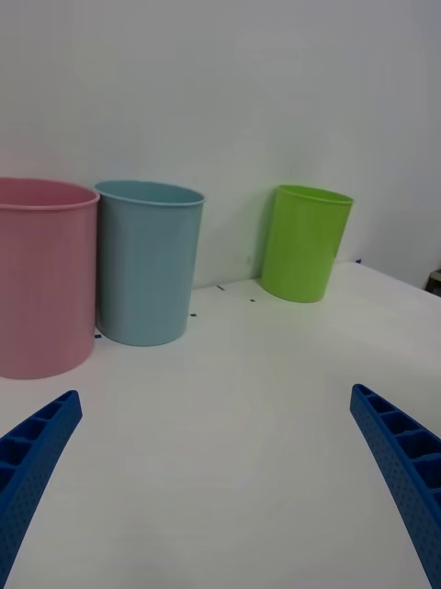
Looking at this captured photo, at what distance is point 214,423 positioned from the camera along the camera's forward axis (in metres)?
0.435

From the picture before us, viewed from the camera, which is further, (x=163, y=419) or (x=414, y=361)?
(x=414, y=361)

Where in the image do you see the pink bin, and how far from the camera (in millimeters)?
(42, 276), 407 millimeters

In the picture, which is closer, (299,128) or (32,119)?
(32,119)

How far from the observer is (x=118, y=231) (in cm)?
48.0

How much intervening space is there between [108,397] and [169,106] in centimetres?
45.0

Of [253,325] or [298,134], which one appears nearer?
[253,325]

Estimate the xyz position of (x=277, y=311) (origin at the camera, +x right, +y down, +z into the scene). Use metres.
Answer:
(0.120, 0.031, 0.735)

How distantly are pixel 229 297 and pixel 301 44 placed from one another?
49.4 cm

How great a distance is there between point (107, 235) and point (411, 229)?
1.106 meters

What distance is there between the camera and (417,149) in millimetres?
1027

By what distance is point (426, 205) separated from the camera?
1.215 m

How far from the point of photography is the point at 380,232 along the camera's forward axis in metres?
1.120

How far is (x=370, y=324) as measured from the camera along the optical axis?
739 mm

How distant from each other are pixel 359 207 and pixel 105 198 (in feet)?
2.504

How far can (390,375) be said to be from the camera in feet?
1.903

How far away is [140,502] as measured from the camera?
13.03 inches

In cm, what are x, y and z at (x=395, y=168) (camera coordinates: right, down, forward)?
(49.6, -35.8, 100.8)

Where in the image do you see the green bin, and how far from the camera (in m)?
(302,244), 0.736 m
